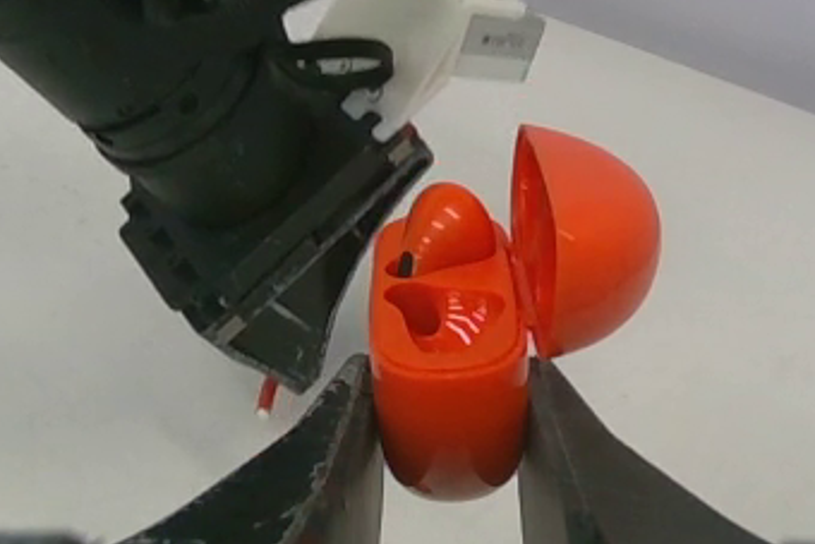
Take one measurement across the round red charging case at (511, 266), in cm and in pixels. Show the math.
Actual size ~ 4.8 cm
Edge pixels: (381, 440), (600, 149)
Size in pixels = sqrt((600 - 381)**2 + (440 - 149)**2) = 364 px
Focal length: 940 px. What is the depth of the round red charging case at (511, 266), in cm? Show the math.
Distance from the camera = focal length * actual size / size in pixels = 940 * 4.8 / 364 = 12.4 cm
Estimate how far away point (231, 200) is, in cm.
29.0
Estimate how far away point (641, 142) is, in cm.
61.0
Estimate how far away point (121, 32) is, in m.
0.236
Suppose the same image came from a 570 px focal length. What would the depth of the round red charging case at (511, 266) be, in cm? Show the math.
Distance from the camera = focal length * actual size / size in pixels = 570 * 4.8 / 364 = 7.5 cm
